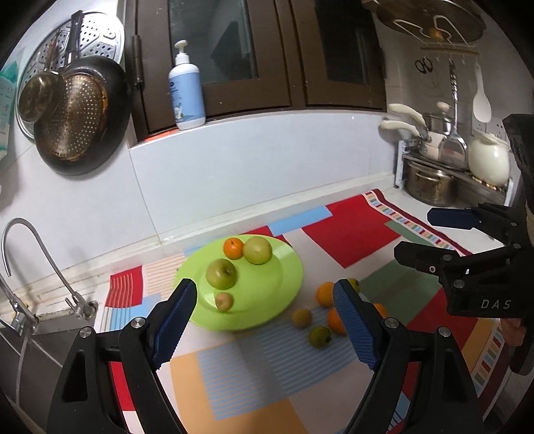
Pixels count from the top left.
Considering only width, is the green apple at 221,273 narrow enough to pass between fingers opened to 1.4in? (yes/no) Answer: No.
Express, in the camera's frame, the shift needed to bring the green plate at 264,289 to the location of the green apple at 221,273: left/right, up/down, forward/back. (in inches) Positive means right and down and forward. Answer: -2.5, -1.1, -0.4
